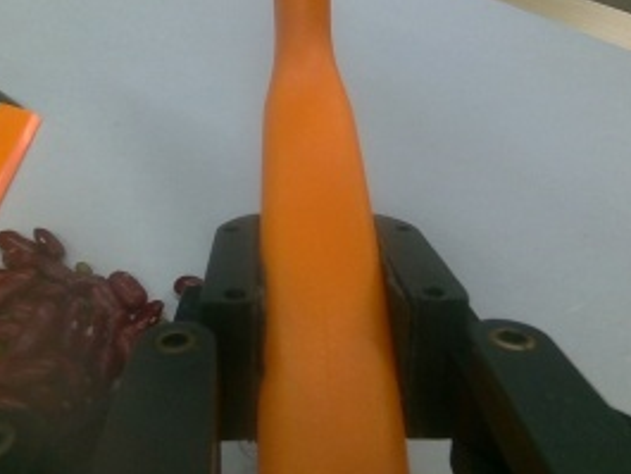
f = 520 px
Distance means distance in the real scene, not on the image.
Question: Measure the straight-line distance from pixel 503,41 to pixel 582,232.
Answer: 5 in

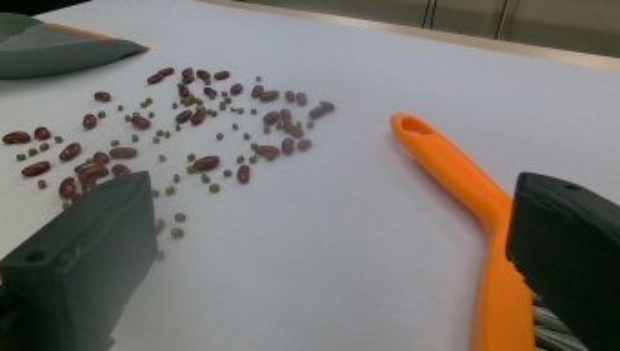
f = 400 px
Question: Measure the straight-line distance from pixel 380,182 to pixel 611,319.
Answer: 6 in

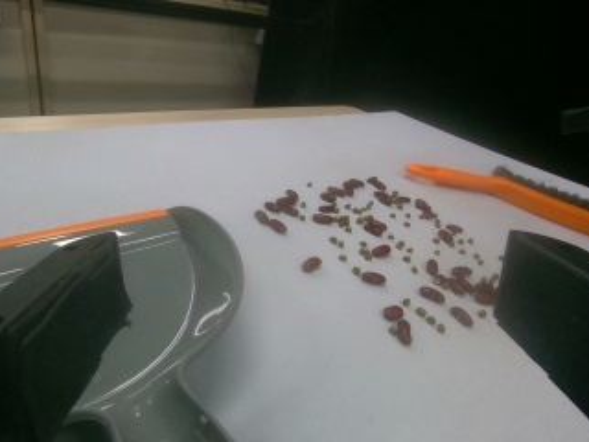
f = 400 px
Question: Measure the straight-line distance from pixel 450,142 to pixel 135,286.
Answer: 22 in

